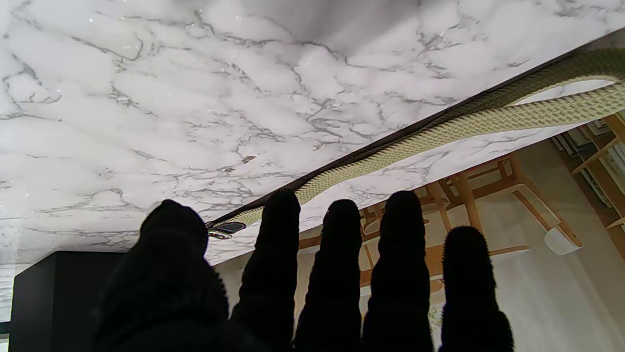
The 3D distance between pixel column 11, row 80 and pixel column 279, row 61 comes to 0.133 metres.
From where the picture was taken, pixel column 337, row 60 is about 0.187 metres away.
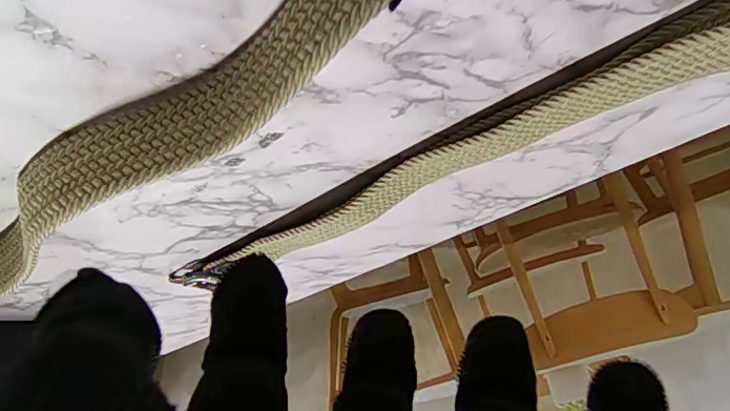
The 3D distance between pixel column 484, row 53 and pixel column 95, row 218 comes to 0.216 metres.
From where the picture was taken, pixel column 484, row 115 is about 0.305 metres away.
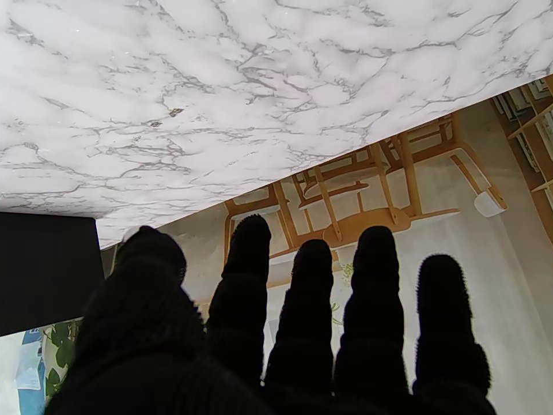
The 3D distance between pixel column 203, row 212 and pixel column 89, row 143 comes to 0.490 metres.
From where the picture was taken, pixel column 131, row 313 is about 0.061 metres away.
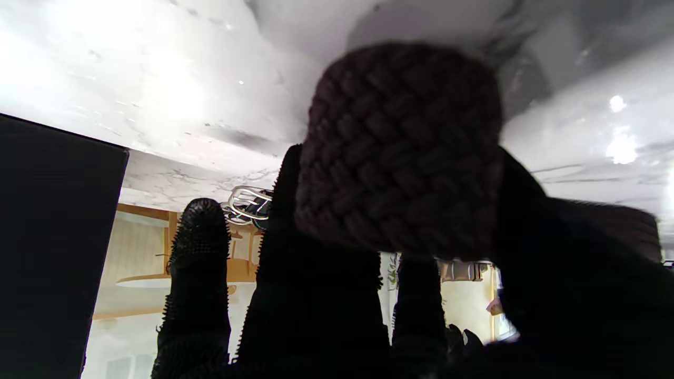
The 3D distance between pixel column 67, row 220 and pixel column 655, row 52 comes to 0.215 metres.
From where the picture was taken, pixel column 67, row 220 is about 0.136 metres away.
